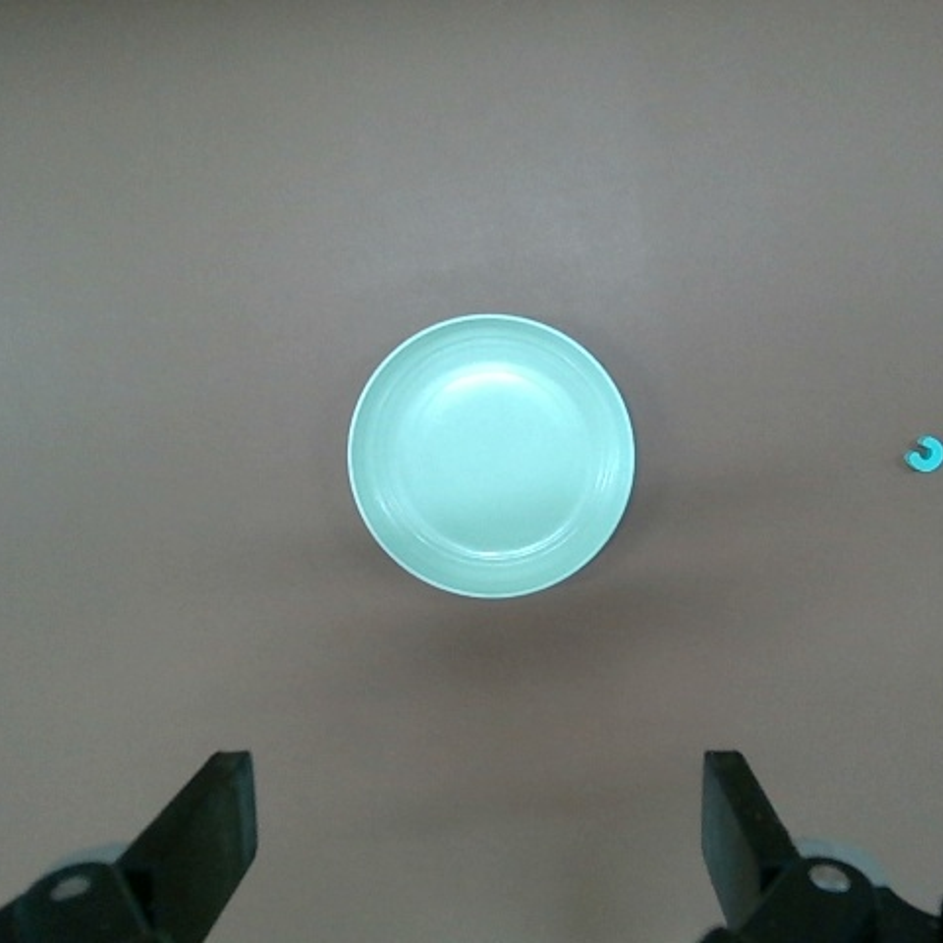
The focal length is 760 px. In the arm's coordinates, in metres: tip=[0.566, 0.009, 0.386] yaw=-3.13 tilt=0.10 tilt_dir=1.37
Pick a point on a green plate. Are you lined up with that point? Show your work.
Green plate: pixel (492, 456)
Where the gripper would land: (525, 467)
Error right in the image ≈ -0.023 m
Error up in the image ≈ 0.008 m
Image right, in the arm's axes = (cos(yaw), sin(yaw)) = (cos(-3.13), sin(-3.13)) = (-1.000, -0.012)
Image up, in the arm's axes = (-sin(yaw), cos(yaw)) = (0.012, -1.000)
Move = error right * image right + error up * image up = -0.023 * (-1.000, -0.012) + 0.008 * (0.012, -1.000) = (0.023, -0.008) m
Goal = tip + move = (0.566, 0.009) + (0.023, -0.008) = (0.589, 0.001) m
Distance to move = sqrt(0.023^2 + (-0.008)^2) = 0.024 m
Lined up (within 0.02 m)? 0.024 >= 0.02, so no
